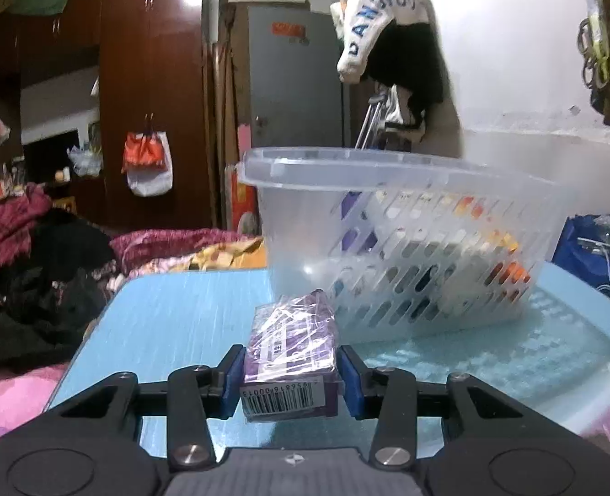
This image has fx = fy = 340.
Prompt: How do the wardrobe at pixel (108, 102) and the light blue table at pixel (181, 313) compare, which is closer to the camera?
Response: The light blue table, it seems.

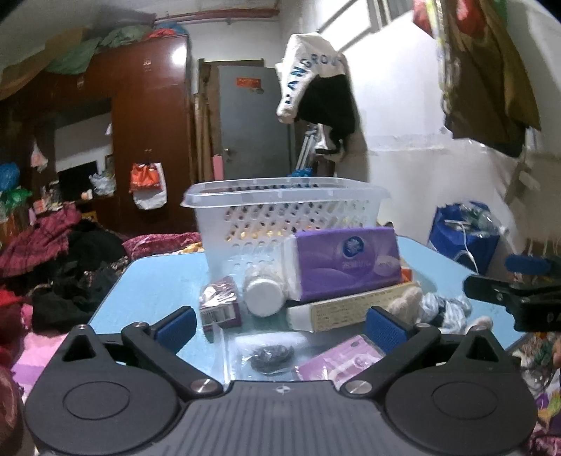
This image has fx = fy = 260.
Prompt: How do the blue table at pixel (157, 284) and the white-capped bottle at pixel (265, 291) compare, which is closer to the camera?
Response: The white-capped bottle, it seems.

